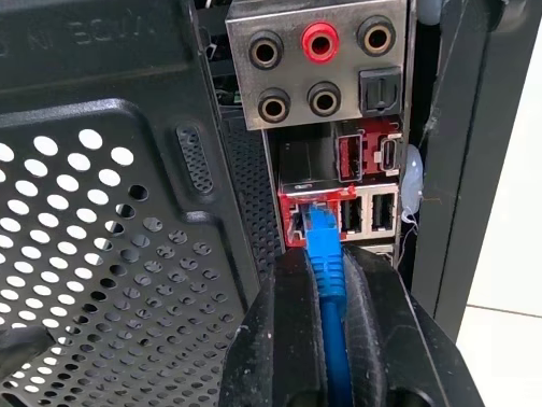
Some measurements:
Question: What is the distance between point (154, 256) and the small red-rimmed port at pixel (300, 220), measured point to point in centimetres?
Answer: That's roughly 4.4 cm.

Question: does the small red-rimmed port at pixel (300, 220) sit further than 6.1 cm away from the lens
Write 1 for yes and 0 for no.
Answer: 1

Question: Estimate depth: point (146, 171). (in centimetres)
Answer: Maybe 10.5 cm.

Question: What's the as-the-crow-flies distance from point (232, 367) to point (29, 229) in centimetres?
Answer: Roughly 8.0 cm.

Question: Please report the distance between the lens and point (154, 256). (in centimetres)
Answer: Maybe 12.3 cm.

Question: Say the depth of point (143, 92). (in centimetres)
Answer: Looks like 9.3 cm.

